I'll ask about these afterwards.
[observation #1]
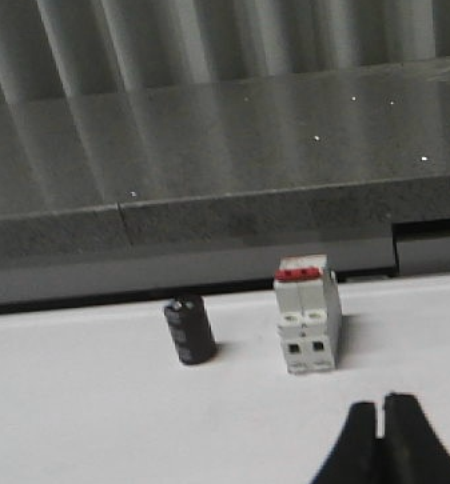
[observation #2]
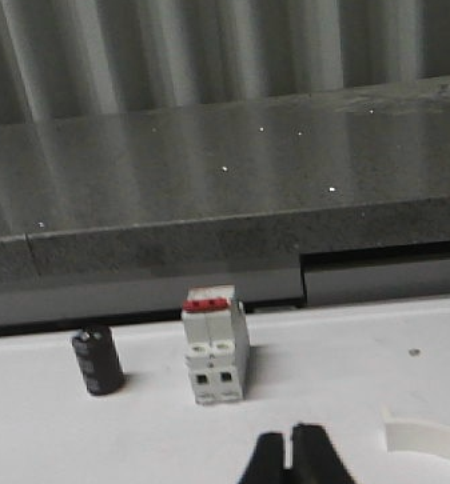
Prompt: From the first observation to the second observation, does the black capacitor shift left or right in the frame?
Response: left

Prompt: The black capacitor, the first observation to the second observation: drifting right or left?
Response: left

